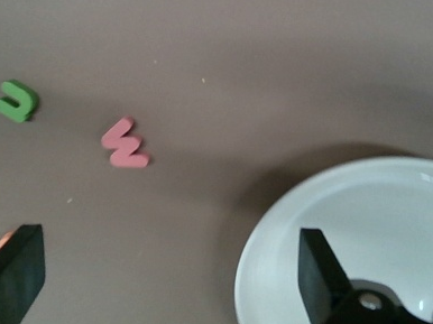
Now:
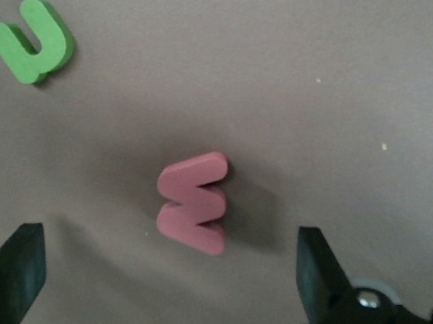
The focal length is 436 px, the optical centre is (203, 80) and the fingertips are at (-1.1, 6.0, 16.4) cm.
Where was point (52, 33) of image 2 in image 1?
[22, 94]
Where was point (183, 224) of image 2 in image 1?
[123, 157]
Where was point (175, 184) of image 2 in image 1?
[110, 140]
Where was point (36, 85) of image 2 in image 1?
[26, 120]
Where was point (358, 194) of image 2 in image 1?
[203, 109]
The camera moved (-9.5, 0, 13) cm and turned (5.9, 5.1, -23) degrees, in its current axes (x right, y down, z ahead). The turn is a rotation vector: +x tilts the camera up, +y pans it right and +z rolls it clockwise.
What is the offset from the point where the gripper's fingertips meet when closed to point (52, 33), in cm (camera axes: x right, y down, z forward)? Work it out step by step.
Match in image 1: (22, 94)
Lens distortion: small
With the camera's turn undone = (22, 94) rotated by (-5.9, -5.1, 23) degrees = (-24, 56)
Parallax in x = -24 - 52 = -76 px
Pixels from centre = -24 - 203 = -227 px
Depth = (focal length * move right - pixels from centre * move ahead) / parallax = (436 * (-9.5) - (-227) * 13) / (-76) = (-4142 - (-2951)) / (-76) = -1191 / (-76) = 15.7 cm
Right of the camera = (x - centre x) * depth / focal length = (52 - 203) * 15.7 / 436 = -5.4 cm
Down from the camera = (y - centre y) * depth / focal length = (33 - 80) * 15.7 / 436 = -1.7 cm
From the fingertips = (right, down, depth) - fingertips = (-5.4, -1.7, 15.7) - (-1.1, 6.0, 16.4) = (-4.3, -7.7, -0.7) cm
Would closing now pinch that exact spot? no
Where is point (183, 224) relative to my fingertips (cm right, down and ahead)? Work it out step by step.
Match in image 1: (123, 157)
Lens distortion: small
With the camera's turn undone = (123, 157) rotated by (-5.9, -5.1, 23) degrees = (47, 158)
Parallax in x = 47 - 183 = -136 px
Pixels from centre = 47 - 203 = -156 px
Depth = (focal length * move right - pixels from centre * move ahead) / parallax = (436 * (-9.5) - (-156) * 13) / (-136) = (-4142 - (-2028)) / (-136) = -2114 / (-136) = 15.5 cm
Right of the camera = (x - centre x) * depth / focal length = (183 - 203) * 15.5 / 436 = -0.7 cm
Down from the camera = (y - centre y) * depth / focal length = (224 - 80) * 15.5 / 436 = 5.1 cm
From the fingertips = (right, down, depth) - fingertips = (-0.7, 5.1, 15.5) - (-1.1, 6.0, 16.4) = (0.4, -0.9, -0.9) cm
Would closing now pinch that exact spot? yes
